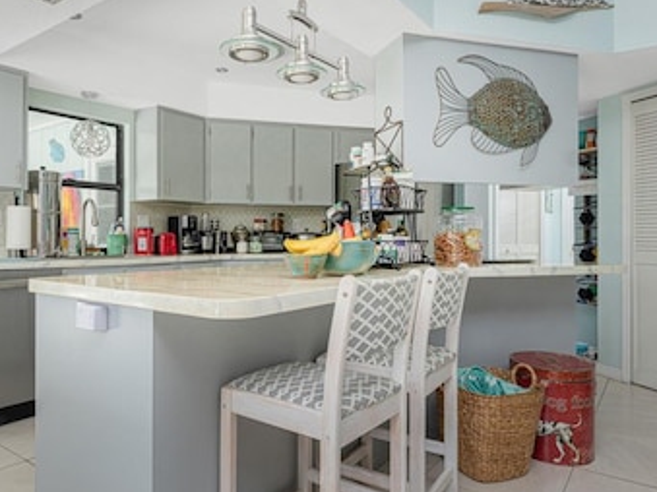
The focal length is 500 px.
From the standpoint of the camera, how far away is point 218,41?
12.6 feet

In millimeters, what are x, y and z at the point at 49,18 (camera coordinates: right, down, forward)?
(-1539, -1249, 2567)

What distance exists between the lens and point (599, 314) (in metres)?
4.34

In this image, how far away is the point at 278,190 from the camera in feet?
16.0

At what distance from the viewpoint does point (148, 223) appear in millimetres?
4490

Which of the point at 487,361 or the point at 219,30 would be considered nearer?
the point at 487,361

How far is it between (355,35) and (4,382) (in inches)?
113

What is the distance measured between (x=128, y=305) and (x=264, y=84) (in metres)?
3.94

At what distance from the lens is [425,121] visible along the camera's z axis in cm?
296

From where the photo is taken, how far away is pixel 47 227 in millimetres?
3471

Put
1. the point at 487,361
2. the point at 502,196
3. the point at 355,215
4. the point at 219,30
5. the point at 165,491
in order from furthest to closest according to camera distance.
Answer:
the point at 502,196, the point at 355,215, the point at 219,30, the point at 487,361, the point at 165,491

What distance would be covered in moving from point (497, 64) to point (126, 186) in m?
3.16

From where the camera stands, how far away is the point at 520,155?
3192 millimetres

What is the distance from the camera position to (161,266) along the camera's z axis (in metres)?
3.72

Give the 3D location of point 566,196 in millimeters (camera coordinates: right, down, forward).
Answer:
(2323, -504, 5279)

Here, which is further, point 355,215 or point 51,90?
point 355,215

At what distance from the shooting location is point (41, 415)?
1648mm

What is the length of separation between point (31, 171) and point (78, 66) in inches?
34.1

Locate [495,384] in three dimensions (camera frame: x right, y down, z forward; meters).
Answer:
(0.79, 0.67, 2.56)

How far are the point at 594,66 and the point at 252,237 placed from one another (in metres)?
3.17

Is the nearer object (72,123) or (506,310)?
(506,310)

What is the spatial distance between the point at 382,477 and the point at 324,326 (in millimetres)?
585

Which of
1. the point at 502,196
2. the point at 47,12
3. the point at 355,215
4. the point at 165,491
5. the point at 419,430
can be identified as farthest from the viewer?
the point at 502,196
